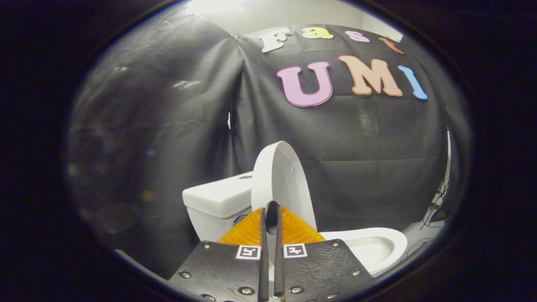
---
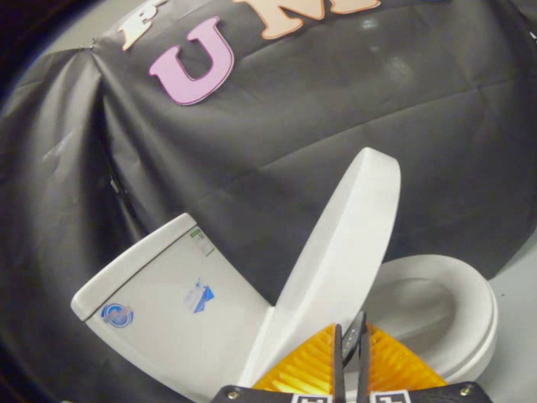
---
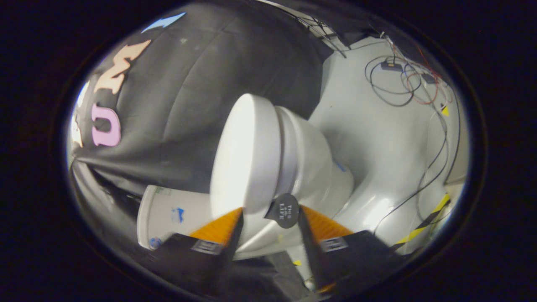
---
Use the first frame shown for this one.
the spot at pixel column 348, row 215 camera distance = 59 cm
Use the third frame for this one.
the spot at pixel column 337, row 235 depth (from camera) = 8 cm
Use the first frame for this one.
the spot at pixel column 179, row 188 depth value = 41 cm
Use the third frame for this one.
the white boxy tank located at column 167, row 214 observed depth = 33 cm
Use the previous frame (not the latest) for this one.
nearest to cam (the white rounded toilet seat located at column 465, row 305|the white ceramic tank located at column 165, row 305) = the white rounded toilet seat
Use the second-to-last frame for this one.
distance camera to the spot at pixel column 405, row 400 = 5 cm
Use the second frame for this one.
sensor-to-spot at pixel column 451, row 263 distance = 32 cm
